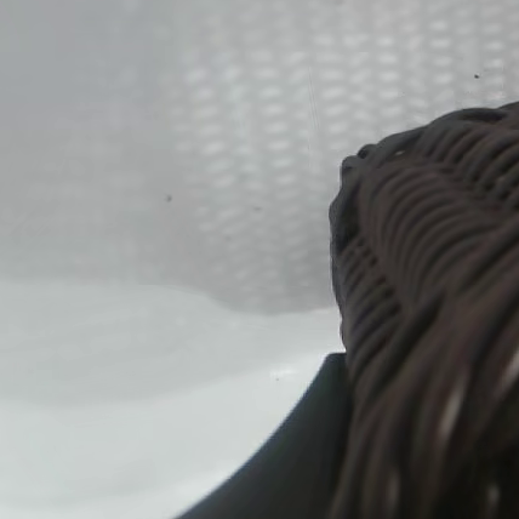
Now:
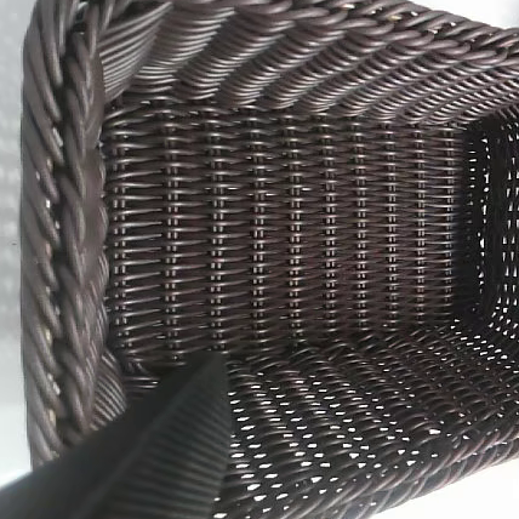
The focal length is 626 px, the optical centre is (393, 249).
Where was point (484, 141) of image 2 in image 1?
out of view
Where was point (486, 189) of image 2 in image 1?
out of view
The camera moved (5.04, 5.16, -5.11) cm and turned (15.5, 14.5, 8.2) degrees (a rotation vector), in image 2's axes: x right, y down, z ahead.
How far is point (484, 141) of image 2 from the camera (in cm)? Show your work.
Match in image 1: out of view, so can't triangulate
Depth by eye ~ 36.3 cm
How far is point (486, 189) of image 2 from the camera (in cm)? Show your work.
Match in image 1: out of view, so can't triangulate
Depth by eye ~ 37.0 cm
